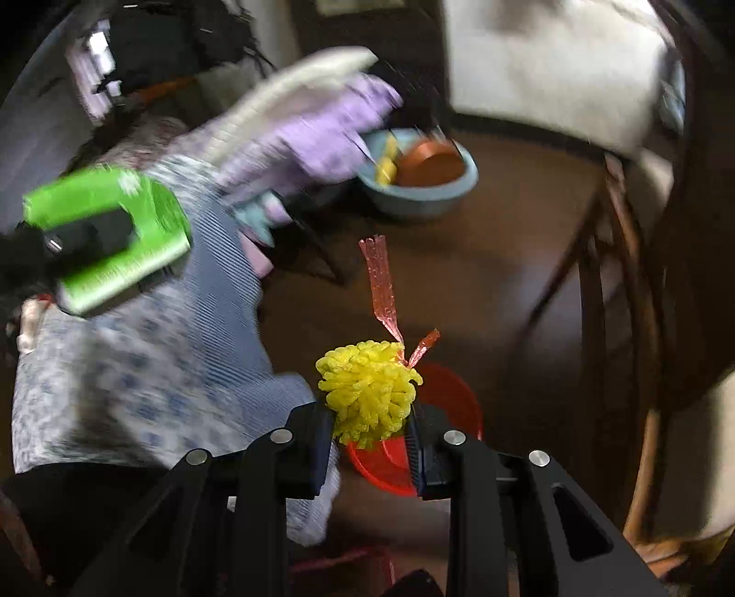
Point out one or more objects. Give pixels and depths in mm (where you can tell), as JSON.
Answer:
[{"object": "red bin", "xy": [453, 395], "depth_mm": 449}, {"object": "red plastic strip", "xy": [381, 285]}, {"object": "yellow fluffy ball", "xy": [368, 395], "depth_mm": 90}]

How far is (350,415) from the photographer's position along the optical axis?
9.3cm

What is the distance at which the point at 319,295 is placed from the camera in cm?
77.7

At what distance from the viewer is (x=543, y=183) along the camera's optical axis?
0.887 metres

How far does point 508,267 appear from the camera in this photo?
0.722m

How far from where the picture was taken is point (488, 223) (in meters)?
0.812

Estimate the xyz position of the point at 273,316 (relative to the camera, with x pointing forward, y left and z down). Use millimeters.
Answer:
(769, 270, 9)

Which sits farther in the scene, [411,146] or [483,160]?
[483,160]

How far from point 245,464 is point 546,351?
0.705 m

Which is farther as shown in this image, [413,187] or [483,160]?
[483,160]

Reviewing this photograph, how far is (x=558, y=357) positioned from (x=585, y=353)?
1.019 feet

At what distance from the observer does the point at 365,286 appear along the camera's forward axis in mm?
765

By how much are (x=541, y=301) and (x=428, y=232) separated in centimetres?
39.7

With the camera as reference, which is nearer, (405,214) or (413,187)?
(413,187)

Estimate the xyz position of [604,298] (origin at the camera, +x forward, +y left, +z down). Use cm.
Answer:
(30.7, -34.5, -2.1)

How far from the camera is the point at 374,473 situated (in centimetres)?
38.8

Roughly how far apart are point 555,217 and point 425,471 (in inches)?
40.47

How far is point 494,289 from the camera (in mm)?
696
